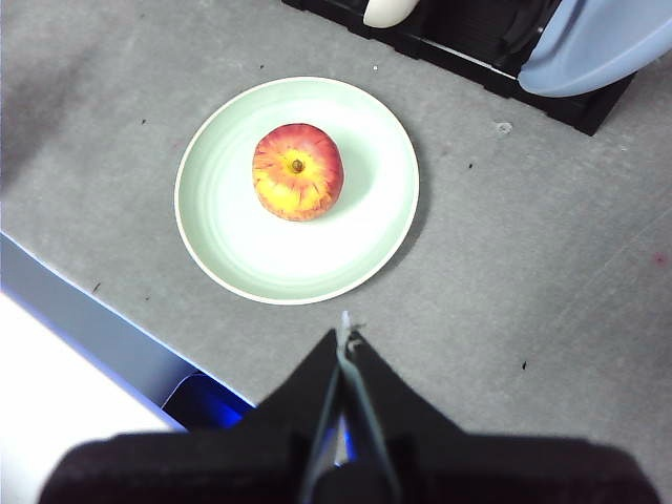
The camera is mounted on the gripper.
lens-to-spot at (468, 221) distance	39cm.
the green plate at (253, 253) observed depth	39cm.
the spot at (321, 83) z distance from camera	41cm.
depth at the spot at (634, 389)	34cm.
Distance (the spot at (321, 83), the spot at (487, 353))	26cm.
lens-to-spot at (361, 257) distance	38cm.
